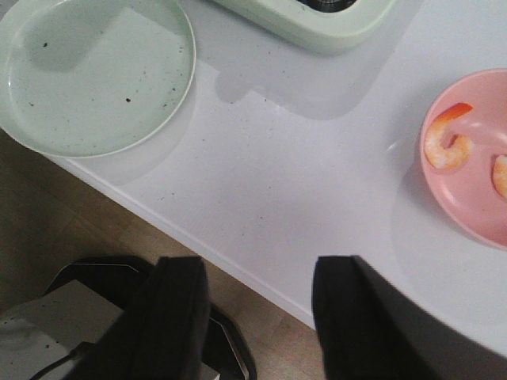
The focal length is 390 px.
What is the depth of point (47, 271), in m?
1.081
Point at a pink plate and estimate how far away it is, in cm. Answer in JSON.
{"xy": [463, 190], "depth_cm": 32.0}
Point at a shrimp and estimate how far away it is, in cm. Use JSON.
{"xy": [501, 162], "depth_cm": 31.7}
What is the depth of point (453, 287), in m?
0.308
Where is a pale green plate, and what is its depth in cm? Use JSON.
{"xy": [97, 71], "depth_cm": 35.7}
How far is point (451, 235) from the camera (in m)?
0.319
